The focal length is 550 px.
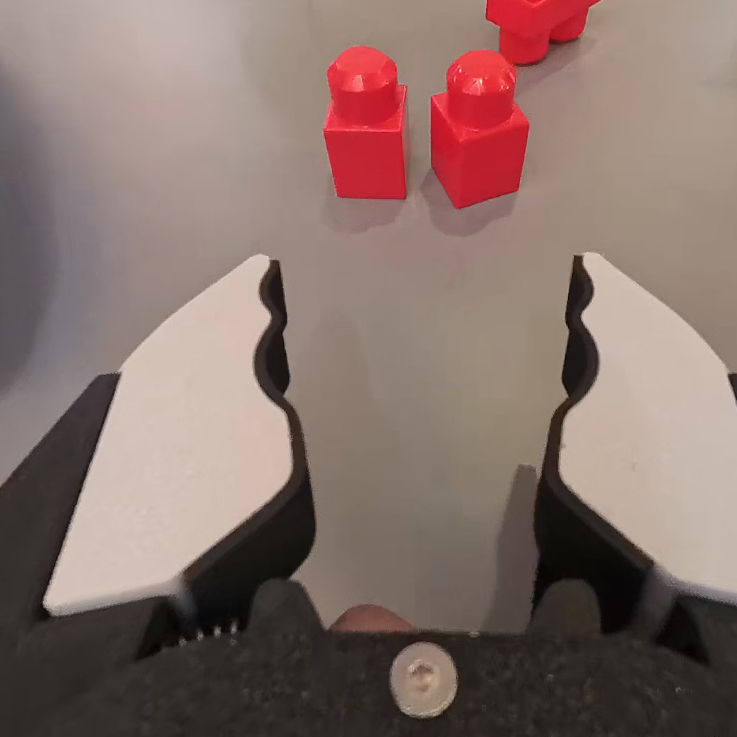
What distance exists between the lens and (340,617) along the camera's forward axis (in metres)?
0.170

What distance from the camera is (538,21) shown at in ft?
0.799

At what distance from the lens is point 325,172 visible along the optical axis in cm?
25.3

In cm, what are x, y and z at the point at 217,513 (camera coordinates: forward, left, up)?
(7.3, 1.8, -1.7)

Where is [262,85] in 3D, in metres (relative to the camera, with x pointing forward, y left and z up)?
(0.287, 0.055, 0.154)

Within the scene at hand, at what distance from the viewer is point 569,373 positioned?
10.3cm

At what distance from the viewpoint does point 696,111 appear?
9.68 inches

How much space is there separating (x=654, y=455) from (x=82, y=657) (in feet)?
0.228

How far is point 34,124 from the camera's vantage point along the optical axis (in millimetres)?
289

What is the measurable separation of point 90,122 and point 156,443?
0.884 ft

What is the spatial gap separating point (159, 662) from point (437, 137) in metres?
0.213

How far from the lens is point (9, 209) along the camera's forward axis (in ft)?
0.860

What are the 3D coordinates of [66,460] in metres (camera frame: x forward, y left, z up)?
(0.082, 0.040, -0.011)

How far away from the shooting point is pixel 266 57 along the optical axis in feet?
0.980

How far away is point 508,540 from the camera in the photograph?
0.173 meters
